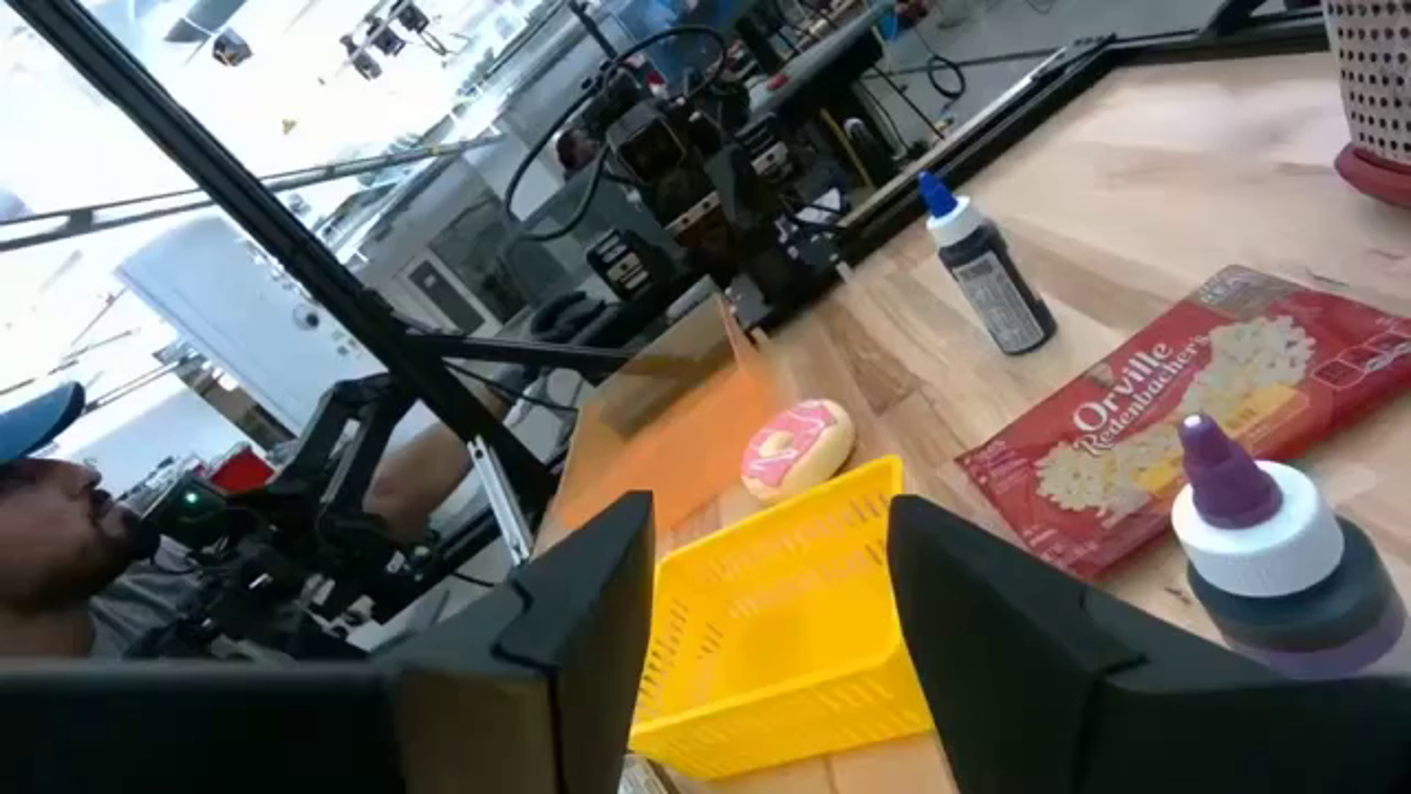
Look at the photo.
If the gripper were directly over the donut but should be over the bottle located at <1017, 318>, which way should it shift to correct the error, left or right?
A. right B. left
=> A
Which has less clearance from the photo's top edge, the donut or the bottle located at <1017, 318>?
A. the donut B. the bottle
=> B
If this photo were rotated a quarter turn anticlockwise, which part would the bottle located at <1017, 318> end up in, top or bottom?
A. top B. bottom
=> A
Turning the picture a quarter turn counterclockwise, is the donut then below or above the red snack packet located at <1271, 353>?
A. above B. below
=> B
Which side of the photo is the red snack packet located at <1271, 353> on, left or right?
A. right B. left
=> A
